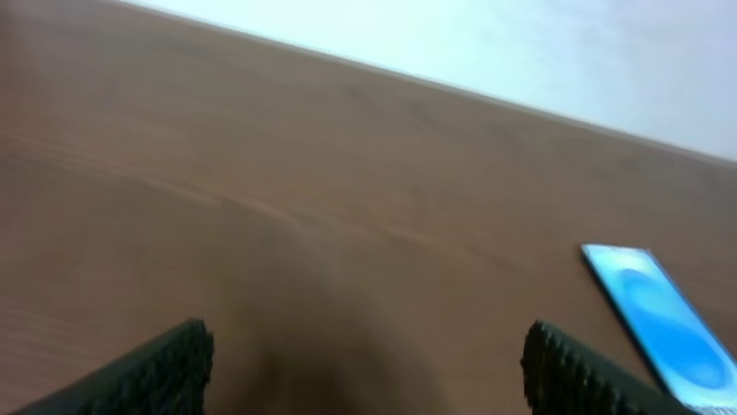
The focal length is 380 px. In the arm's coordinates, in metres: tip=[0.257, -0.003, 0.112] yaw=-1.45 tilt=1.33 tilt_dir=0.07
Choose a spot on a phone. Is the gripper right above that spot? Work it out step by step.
Phone: pixel (692, 362)
Where the gripper would land: below the picture
Offset right in the picture: about 0.264 m
Offset up in the picture: about 0.082 m
Picture right, in the arm's axes = (cos(yaw), sin(yaw)) = (cos(-1.45), sin(-1.45)) = (0.121, -0.993)
Picture up, in the arm's axes = (-sin(yaw), cos(yaw)) = (0.993, 0.121)
Move = offset right * picture right + offset up * picture up = 0.264 * (0.121, -0.993) + 0.082 * (0.993, 0.121) = (0.113, -0.252) m
New position = tip + move = (0.257, -0.003) + (0.113, -0.252) = (0.370, -0.255) m
Length of the move = sqrt(0.113^2 + (-0.252)^2) = 0.276 m
Lined up (within 0.02 m)? 0.276 >= 0.02, so no
